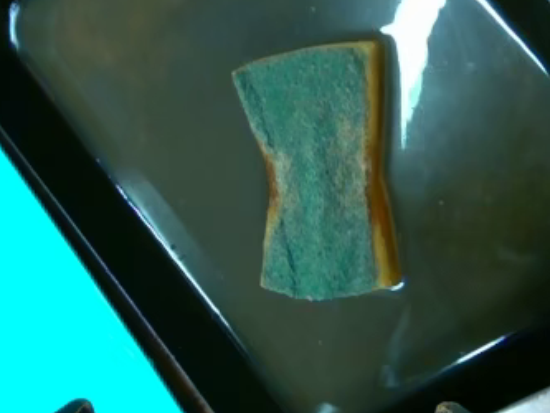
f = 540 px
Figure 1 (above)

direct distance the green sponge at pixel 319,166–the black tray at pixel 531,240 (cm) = 8.4
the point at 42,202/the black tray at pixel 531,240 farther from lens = point at 42,202
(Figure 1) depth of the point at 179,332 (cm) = 23.3
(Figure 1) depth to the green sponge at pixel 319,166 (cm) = 20.1
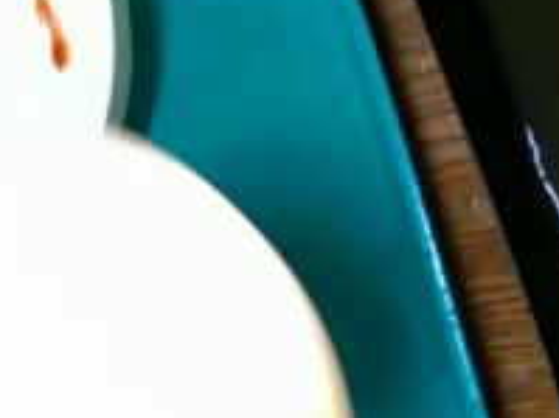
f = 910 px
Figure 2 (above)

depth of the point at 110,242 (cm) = 27.6
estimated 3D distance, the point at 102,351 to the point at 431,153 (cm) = 12.6
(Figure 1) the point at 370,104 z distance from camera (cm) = 19.6
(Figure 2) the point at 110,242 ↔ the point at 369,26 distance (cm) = 11.8
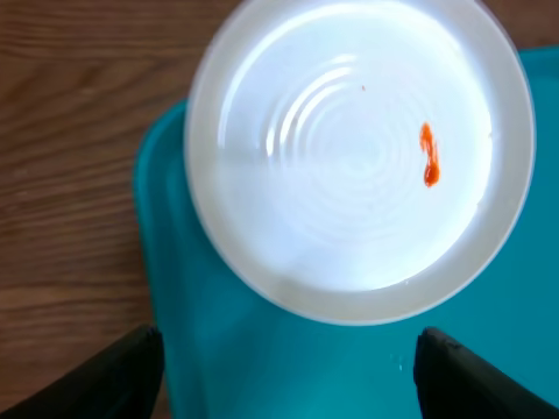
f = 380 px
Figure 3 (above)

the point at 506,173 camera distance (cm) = 20.9
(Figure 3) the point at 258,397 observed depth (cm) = 21.5
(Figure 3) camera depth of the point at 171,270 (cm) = 20.7
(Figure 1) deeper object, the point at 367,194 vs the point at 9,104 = point at 9,104
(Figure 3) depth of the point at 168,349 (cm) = 19.9
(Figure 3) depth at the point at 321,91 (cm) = 20.9
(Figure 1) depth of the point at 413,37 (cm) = 20.3
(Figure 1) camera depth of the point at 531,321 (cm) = 20.7
